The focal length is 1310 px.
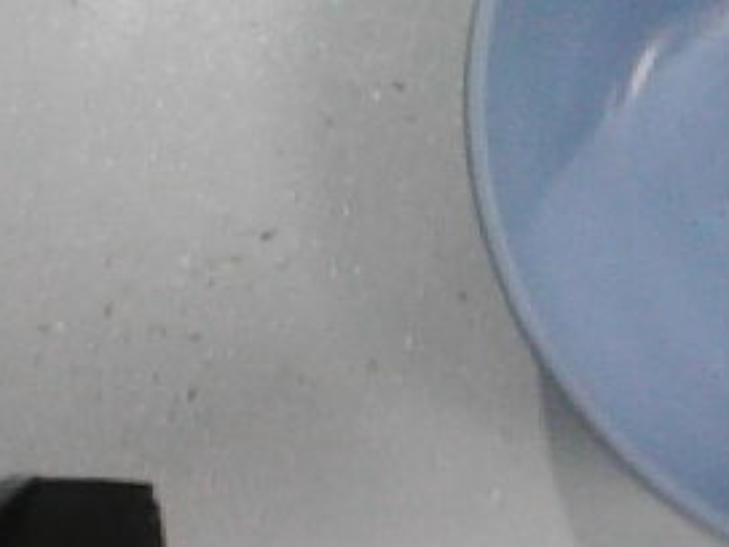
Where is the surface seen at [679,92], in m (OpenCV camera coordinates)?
(0.060, -0.035, 0.246)

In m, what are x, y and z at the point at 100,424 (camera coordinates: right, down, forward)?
(-0.047, 0.027, 0.239)

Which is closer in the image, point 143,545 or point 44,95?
point 143,545

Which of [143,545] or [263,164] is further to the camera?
[263,164]

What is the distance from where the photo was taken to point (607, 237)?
24.2cm

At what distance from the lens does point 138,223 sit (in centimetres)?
24.6

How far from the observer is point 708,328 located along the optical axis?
238 millimetres

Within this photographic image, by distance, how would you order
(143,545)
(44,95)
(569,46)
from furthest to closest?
(44,95), (569,46), (143,545)

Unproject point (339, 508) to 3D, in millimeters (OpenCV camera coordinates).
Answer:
(-4, 42, 235)

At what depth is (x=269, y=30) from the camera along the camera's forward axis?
252 millimetres

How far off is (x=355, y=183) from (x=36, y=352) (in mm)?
65

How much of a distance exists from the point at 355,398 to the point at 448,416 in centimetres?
1.7

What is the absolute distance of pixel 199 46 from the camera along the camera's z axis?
0.826ft

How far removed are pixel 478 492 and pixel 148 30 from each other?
0.106 m

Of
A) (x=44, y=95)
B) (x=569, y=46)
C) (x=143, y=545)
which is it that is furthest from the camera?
(x=44, y=95)

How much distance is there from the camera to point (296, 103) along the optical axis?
24.9 centimetres

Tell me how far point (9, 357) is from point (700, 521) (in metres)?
0.129

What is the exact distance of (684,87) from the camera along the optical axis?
247mm

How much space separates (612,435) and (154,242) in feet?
0.336

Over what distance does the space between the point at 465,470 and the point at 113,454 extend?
0.204 feet

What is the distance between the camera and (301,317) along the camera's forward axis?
24.1 cm

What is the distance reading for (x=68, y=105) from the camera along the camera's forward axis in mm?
251
